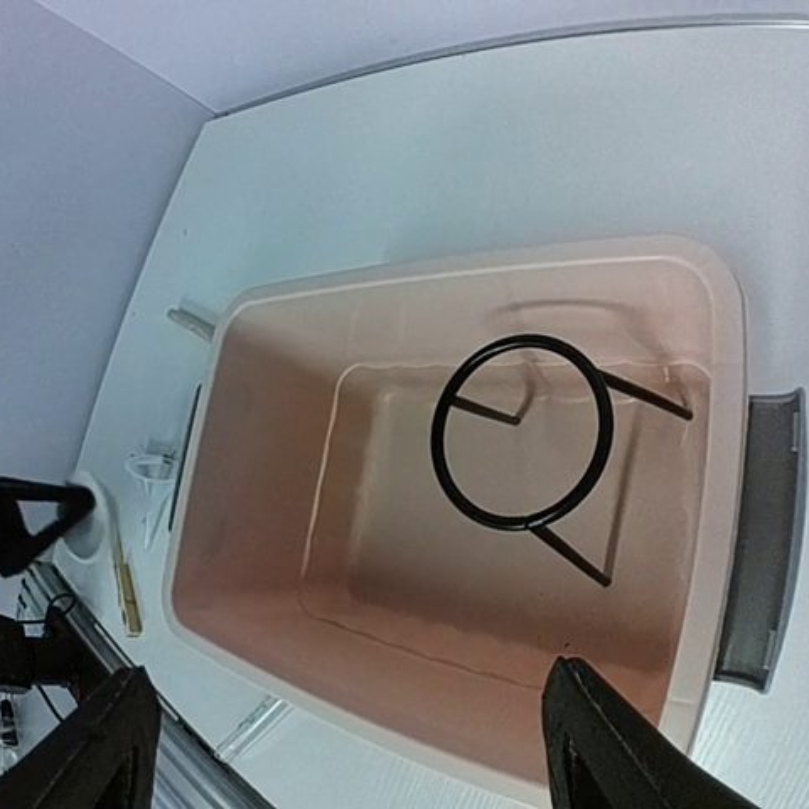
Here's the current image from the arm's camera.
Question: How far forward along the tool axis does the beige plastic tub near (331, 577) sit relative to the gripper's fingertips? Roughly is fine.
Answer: Approximately 10 inches.

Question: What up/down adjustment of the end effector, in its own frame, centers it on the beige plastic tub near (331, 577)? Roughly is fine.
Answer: Down: 8 inches.

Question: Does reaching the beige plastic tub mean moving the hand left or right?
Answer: Left.

